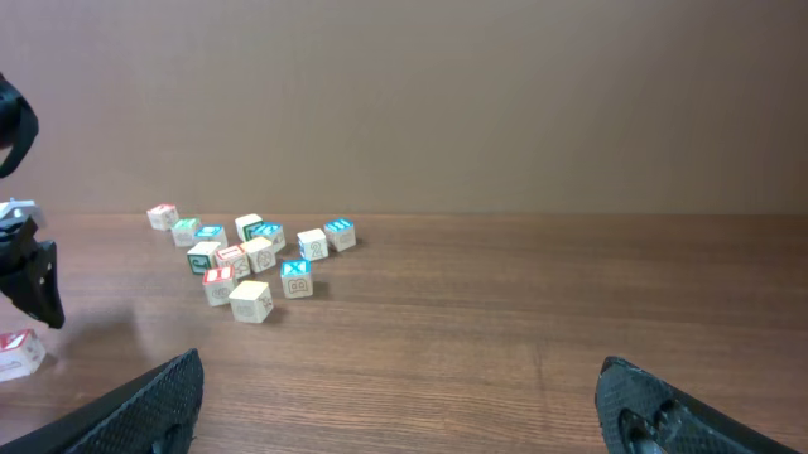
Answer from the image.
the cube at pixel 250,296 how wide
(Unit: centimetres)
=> 4.0cm
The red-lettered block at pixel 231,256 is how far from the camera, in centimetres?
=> 47.6cm
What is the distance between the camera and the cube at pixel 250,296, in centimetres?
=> 40.1cm
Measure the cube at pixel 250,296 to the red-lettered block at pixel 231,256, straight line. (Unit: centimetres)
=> 9.6cm
